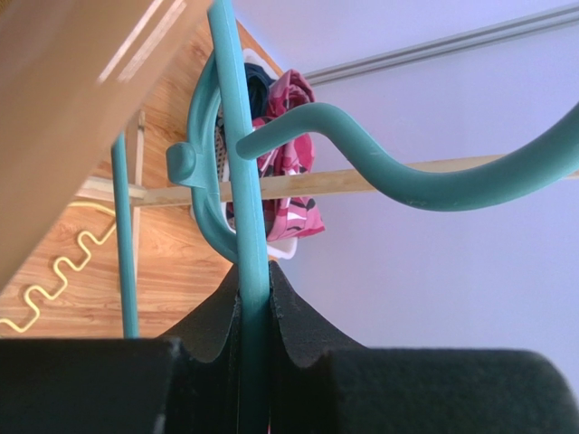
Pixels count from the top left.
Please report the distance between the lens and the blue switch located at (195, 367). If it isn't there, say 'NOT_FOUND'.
NOT_FOUND

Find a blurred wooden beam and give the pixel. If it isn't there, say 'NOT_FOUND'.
(4, 181)

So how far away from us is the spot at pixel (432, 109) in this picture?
94.2 cm

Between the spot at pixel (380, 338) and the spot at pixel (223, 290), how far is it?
82.5 cm

